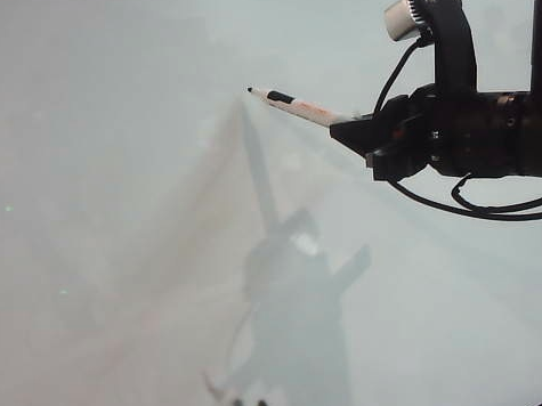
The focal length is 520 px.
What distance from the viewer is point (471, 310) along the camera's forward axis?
0.661 meters

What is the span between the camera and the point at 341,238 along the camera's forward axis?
0.577 metres

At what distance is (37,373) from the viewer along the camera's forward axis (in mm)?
484

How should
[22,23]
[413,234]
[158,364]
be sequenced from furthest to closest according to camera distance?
[413,234]
[158,364]
[22,23]

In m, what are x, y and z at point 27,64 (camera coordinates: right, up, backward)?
(-0.201, 0.115, -0.444)

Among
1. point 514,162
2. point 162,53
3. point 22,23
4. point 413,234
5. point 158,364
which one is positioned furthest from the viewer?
point 413,234

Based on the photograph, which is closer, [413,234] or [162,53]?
[162,53]

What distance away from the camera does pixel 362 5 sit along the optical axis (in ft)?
1.781

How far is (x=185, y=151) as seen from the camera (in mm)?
501

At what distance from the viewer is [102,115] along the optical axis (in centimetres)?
47.0

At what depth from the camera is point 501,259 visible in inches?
26.23

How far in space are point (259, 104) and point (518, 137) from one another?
0.265 meters

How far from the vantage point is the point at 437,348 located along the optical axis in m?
0.649

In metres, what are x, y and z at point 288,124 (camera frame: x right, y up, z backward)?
(0.018, 0.081, -0.534)

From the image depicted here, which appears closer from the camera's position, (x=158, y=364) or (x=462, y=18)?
(x=462, y=18)

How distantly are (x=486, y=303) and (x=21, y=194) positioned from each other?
558mm

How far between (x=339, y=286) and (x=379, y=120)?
0.262 metres

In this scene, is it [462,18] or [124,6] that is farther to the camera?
[124,6]

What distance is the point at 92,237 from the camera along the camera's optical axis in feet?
1.586

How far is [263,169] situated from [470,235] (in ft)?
0.958

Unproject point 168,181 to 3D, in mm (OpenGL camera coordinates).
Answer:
(-98, 20, -500)

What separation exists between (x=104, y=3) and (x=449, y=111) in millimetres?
305

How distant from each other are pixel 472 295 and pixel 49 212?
0.506 metres
